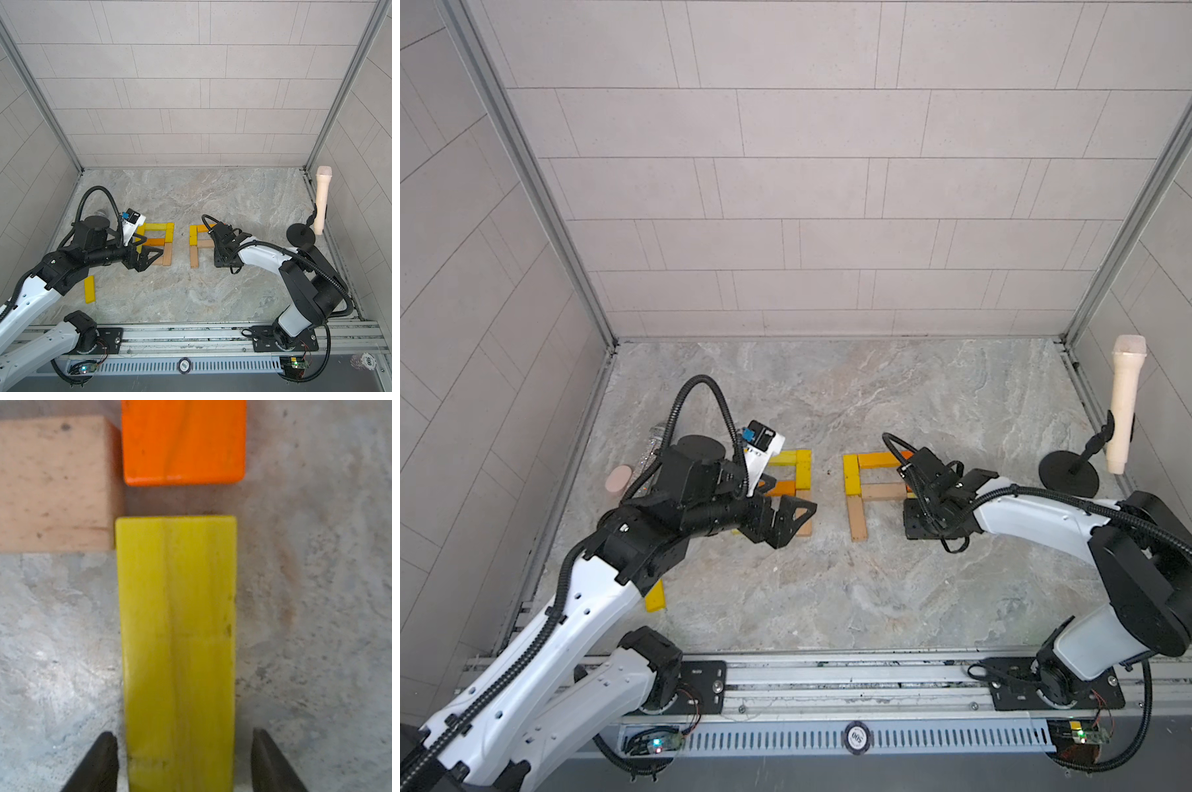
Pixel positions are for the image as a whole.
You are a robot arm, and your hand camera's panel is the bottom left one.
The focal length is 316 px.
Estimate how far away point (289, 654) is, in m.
0.096
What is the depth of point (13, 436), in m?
0.076
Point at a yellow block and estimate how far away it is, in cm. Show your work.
Pixel: (179, 656)
Opposite edges: (123, 672), (234, 672)
Apparent size = 234 − 123 = 111 px
True size ≈ 2.9 cm
Distance = focal length × true size / apparent size = 316 × 2.9 / 111 = 8.3 cm
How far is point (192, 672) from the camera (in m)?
0.081
